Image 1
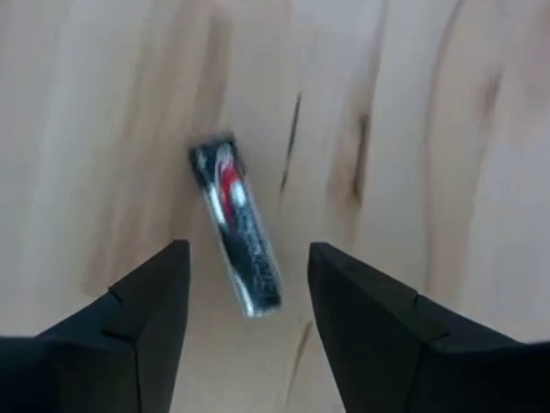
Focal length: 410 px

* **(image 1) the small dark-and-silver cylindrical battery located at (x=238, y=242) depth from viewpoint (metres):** 0.110
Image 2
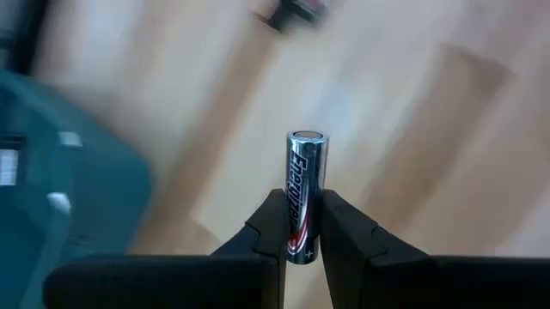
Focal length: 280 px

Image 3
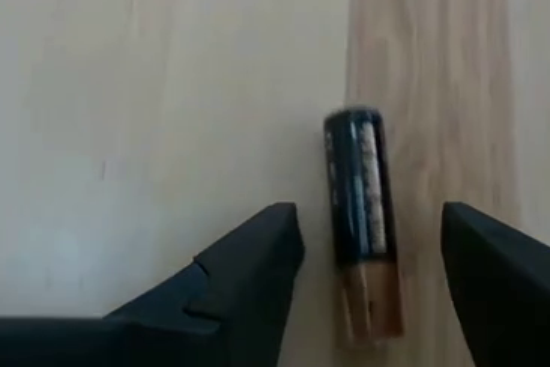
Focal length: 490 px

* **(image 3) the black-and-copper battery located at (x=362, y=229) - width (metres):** 0.012
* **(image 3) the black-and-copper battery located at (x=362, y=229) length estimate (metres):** 0.047
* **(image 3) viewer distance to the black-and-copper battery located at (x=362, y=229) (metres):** 0.099
